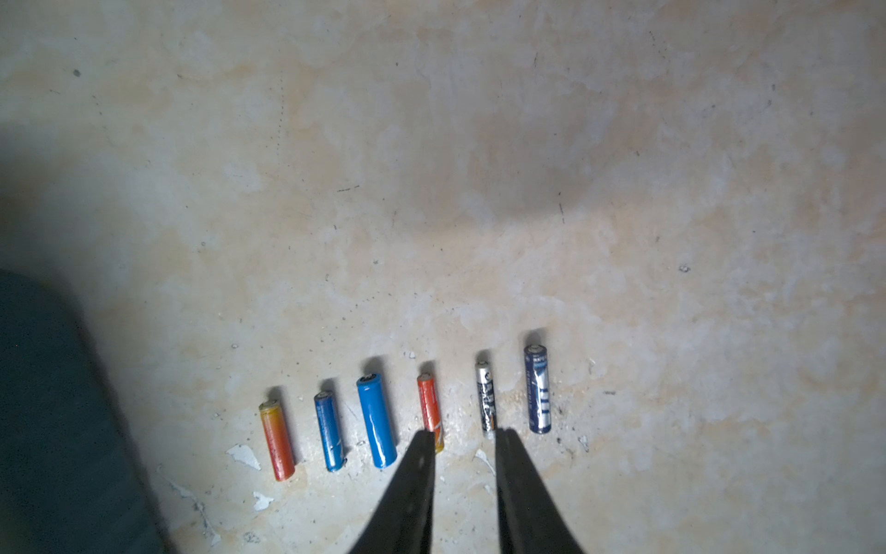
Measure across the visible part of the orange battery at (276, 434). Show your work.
True size ~ 4.4 cm
Edge pixels: (268, 401), (287, 478)
Apparent size = sqrt((287 - 268)**2 + (478 - 401)**2) = 79 px
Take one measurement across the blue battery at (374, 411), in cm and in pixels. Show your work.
True size ~ 5.1 cm
Edge pixels: (367, 374), (386, 466)
Apparent size = sqrt((386 - 367)**2 + (466 - 374)**2) = 94 px
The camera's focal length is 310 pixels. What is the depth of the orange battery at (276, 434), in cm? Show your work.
Distance = focal length * true size / apparent size = 310 * 4.4 / 79 = 17.3 cm
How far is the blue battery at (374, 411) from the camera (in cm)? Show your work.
Distance = focal length * true size / apparent size = 310 * 5.1 / 94 = 16.8 cm
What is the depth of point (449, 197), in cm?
18.0
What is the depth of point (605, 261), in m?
0.19
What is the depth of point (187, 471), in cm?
18.5
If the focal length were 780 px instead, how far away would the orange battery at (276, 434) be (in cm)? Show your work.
Distance = focal length * true size / apparent size = 780 * 4.4 / 79 = 43.4 cm
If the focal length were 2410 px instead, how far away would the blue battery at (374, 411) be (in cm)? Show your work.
Distance = focal length * true size / apparent size = 2410 * 5.1 / 94 = 130.8 cm
